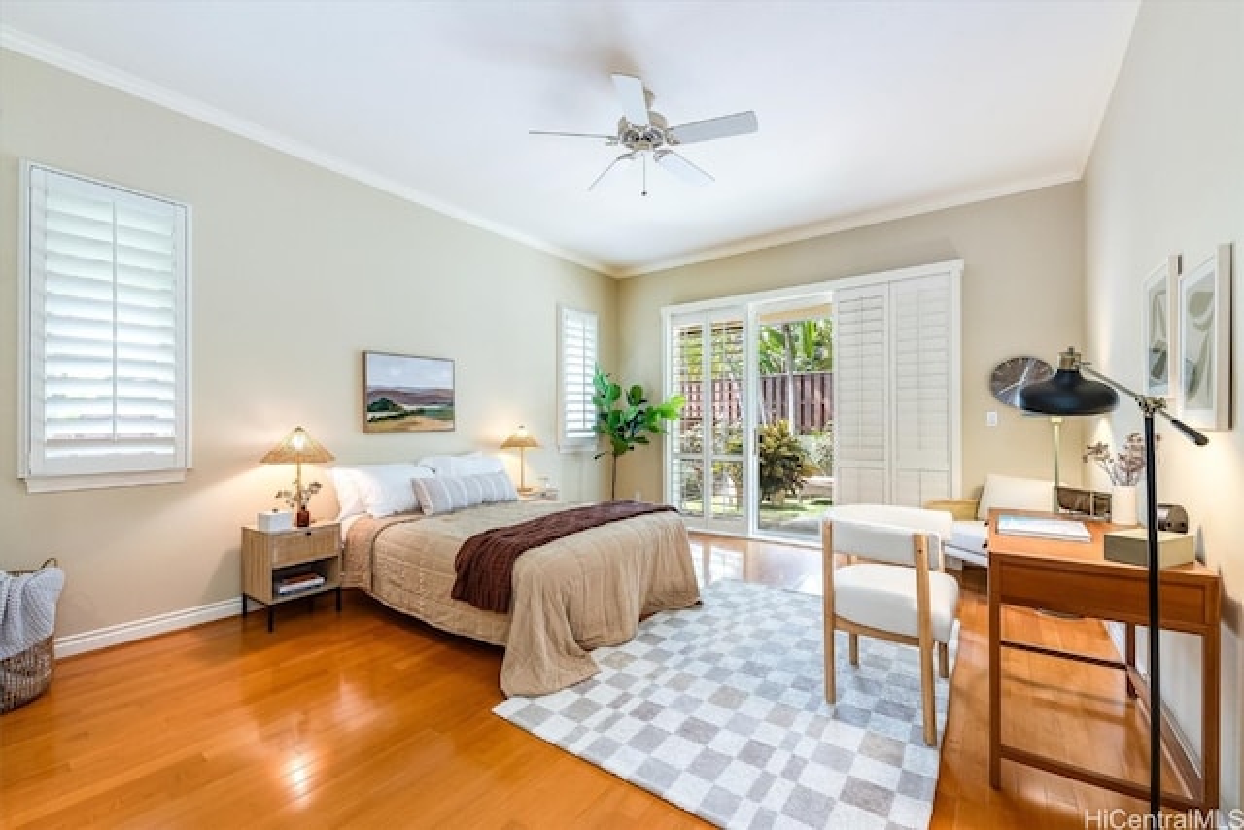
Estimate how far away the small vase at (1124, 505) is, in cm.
217.2
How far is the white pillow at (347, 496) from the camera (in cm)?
369.1
